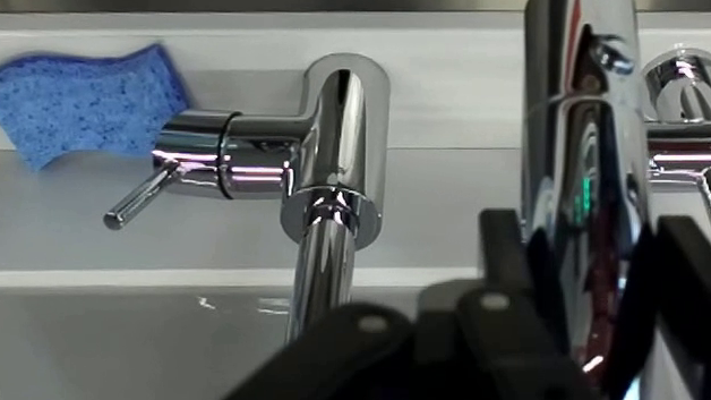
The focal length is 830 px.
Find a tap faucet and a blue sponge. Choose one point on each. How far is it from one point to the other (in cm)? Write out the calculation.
Tap faucet: at (303, 160), depth ≈ 44.3 cm
Blue sponge: at (71, 103), depth ≈ 49.0 cm
Offset across the image ≈ 14.8 cm
Depth offset = 49.0 - 44.3 = 4.7 cm
Total distance = √(offset across the image² + depth offset²) = √(14.8² + 4.7²) = 15.5 cm
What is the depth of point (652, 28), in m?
0.490
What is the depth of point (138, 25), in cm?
48.0
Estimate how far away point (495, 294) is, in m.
0.129
